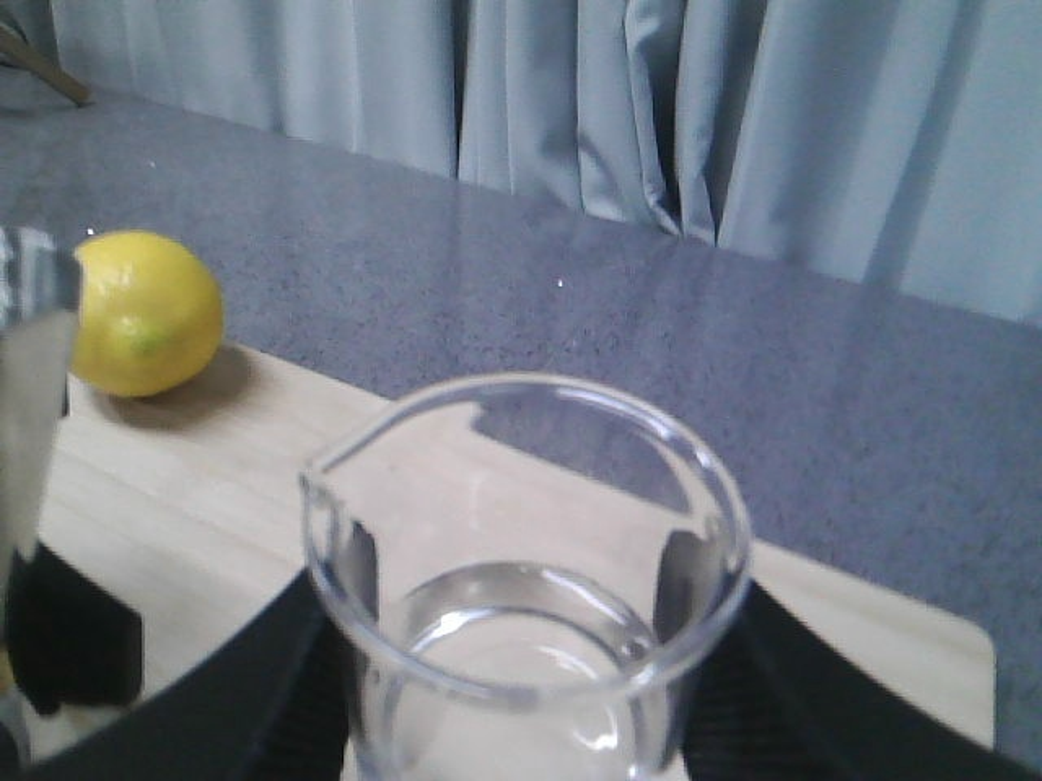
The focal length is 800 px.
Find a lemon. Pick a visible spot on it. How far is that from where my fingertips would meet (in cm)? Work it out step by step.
Where the fingertips would meet: pixel (531, 589), depth ≈ 11.7 cm
Lemon: pixel (150, 334), depth ≈ 30.1 cm
Ahead = object depth − fingertip depth = 30.1 − 11.7 = 18.4 cm
Right of the fingertips ≈ -14.1 cm
Down from the fingertips ≈ -4.6 cm
Straight-line distance = √(ahead² + right² + down²) = √(18.4² + (-14.1)² + (-4.6)²) = 23.6 cm
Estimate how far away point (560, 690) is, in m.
0.080
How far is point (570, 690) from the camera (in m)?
0.080
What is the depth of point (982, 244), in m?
0.540
